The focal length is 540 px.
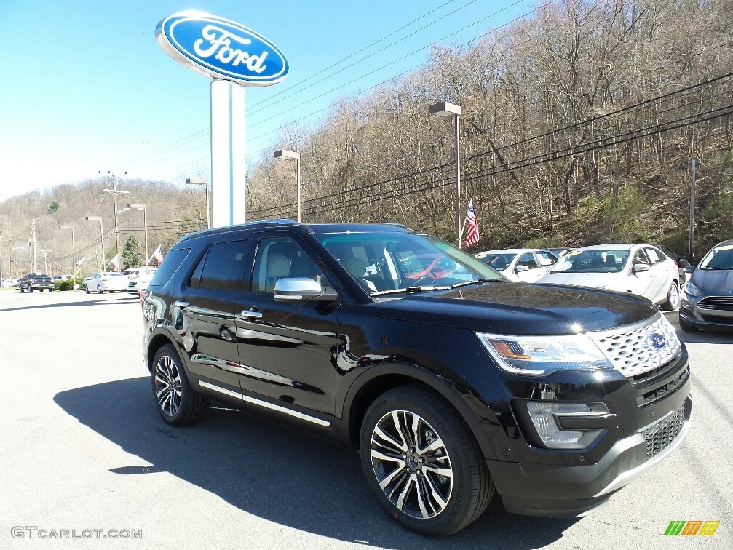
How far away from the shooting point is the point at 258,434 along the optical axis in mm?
4874

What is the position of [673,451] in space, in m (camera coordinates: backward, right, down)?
(-2.98, 1.70, 0.98)

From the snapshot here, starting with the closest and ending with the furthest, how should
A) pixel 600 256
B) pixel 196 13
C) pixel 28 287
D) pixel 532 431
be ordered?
pixel 532 431
pixel 600 256
pixel 196 13
pixel 28 287

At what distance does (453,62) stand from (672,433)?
37904mm

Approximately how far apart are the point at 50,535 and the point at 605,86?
115 feet

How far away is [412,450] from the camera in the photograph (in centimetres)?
298

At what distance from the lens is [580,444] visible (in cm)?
254

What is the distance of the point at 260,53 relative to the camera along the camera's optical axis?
17465mm

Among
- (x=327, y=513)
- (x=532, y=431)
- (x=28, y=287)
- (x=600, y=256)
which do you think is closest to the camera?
(x=532, y=431)

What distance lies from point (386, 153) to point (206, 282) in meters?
38.9

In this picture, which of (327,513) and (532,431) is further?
(327,513)

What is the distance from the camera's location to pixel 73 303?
90.2 ft

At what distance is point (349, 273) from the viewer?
11.6 ft

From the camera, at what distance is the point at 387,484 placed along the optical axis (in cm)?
313

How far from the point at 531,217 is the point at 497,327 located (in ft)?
113

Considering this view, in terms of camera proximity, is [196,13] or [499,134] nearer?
[196,13]

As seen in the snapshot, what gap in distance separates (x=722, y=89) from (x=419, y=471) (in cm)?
3223

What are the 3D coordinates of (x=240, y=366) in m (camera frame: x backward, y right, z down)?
(-4.15, -0.97, 0.70)

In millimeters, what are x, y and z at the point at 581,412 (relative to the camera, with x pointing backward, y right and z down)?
(-2549, 1018, 650)

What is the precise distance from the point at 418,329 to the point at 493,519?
125 cm

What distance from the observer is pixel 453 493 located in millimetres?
2781

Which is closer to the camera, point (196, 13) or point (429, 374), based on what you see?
point (429, 374)

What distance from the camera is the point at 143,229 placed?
7315cm
